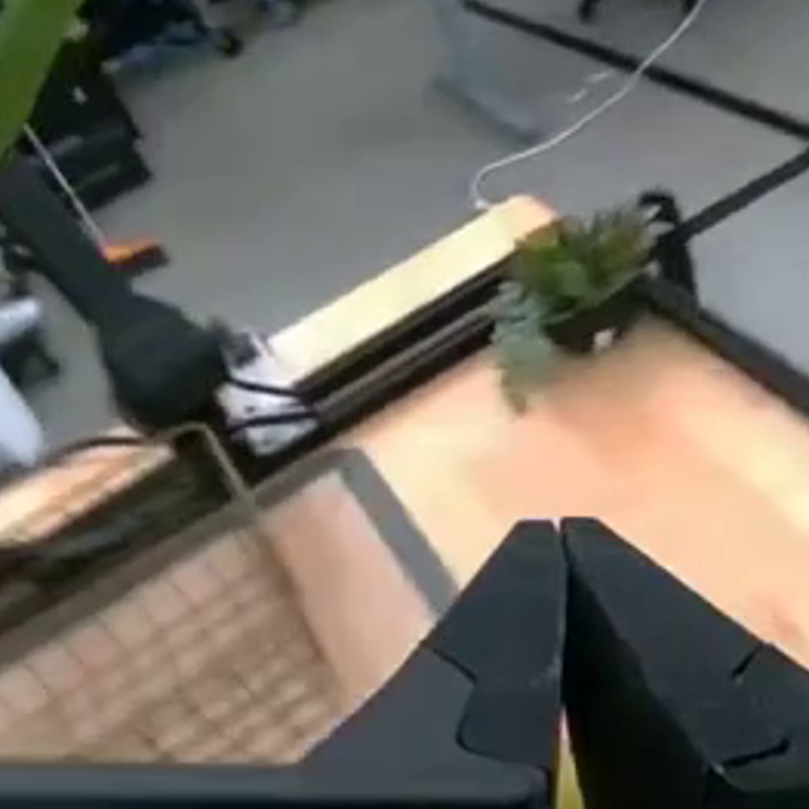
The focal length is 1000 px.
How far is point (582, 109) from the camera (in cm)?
288.1
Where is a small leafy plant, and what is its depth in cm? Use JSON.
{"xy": [579, 259], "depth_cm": 73.0}
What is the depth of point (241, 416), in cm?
81.0
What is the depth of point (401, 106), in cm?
331.3
